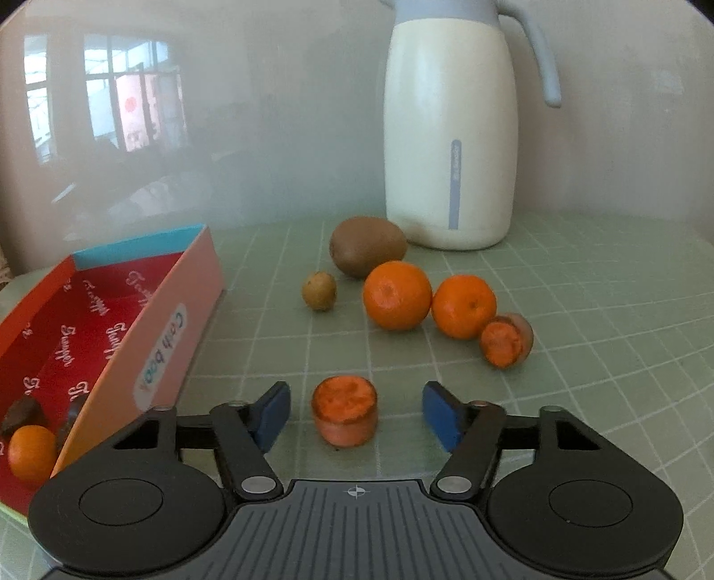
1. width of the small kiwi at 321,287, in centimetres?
2.3 centimetres
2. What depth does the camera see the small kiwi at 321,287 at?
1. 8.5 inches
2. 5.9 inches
1. 8.5 inches
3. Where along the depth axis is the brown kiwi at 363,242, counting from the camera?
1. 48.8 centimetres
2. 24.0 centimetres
2. 24.0 centimetres
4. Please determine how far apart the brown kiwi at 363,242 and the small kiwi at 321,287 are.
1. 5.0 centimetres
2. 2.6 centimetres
1. 5.0 centimetres
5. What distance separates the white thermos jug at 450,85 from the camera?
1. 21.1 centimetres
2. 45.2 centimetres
1. 21.1 centimetres
